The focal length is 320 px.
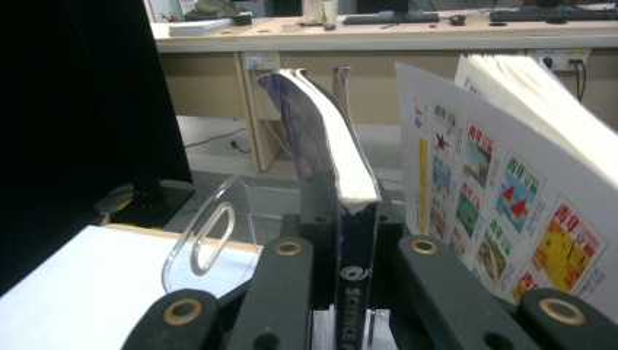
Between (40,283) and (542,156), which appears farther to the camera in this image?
(40,283)

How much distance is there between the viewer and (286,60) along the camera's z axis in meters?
1.447

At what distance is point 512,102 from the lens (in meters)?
0.155

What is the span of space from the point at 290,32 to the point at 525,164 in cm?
145.5

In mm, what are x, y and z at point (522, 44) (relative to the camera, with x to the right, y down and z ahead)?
(792, -487, 1165)

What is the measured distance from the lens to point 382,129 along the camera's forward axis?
87.77 inches

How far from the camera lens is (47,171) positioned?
122.4 cm

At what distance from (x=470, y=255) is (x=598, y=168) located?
9.9cm

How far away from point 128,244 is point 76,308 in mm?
107

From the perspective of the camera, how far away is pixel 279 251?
2.74 inches

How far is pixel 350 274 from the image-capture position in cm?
7.3

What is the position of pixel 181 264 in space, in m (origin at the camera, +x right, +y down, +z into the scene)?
(-0.104, 0.073, 0.259)

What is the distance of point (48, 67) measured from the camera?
1.158 metres

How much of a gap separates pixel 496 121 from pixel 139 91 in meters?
1.438

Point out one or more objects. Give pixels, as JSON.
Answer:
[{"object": "magazine", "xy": [343, 181]}]

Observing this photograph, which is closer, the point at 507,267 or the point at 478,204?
the point at 507,267

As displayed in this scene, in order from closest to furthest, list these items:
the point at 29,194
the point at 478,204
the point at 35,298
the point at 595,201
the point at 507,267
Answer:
1. the point at 595,201
2. the point at 507,267
3. the point at 478,204
4. the point at 35,298
5. the point at 29,194

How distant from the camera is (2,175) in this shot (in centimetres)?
108.1
